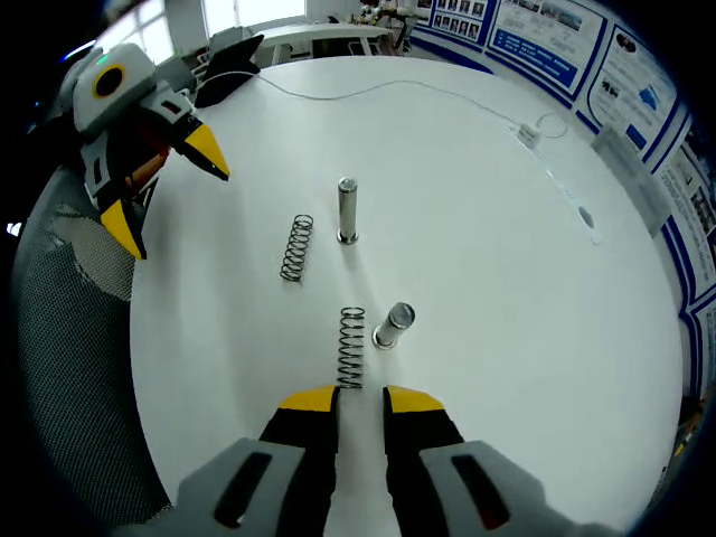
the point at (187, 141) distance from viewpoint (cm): 10.6
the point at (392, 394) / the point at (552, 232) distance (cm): 26.0
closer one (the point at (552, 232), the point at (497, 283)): point at (497, 283)
